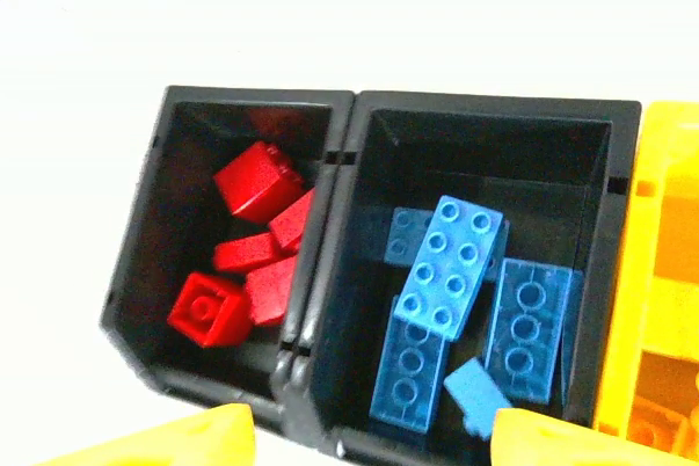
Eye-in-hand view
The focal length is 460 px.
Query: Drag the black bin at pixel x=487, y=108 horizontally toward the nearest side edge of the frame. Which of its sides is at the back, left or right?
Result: Left
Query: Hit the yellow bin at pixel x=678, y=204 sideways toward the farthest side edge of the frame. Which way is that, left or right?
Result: Left
